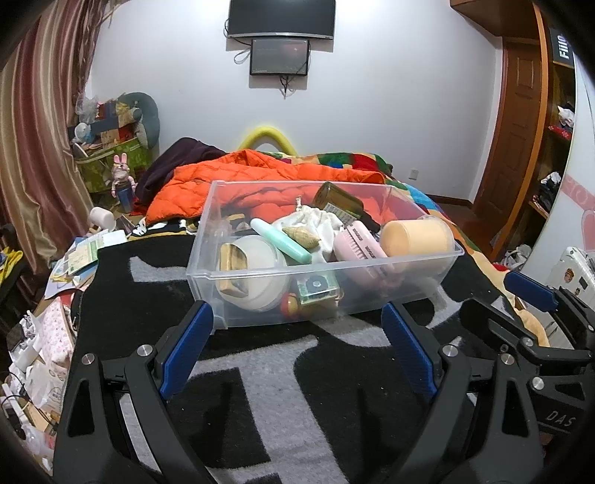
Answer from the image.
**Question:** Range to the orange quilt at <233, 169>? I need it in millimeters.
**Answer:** 620

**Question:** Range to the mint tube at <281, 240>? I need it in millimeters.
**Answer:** 203

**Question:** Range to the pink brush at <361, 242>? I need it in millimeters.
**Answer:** 186

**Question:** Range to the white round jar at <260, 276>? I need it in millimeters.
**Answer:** 150

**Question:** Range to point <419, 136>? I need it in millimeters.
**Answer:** 1632

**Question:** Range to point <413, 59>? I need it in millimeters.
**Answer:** 1213

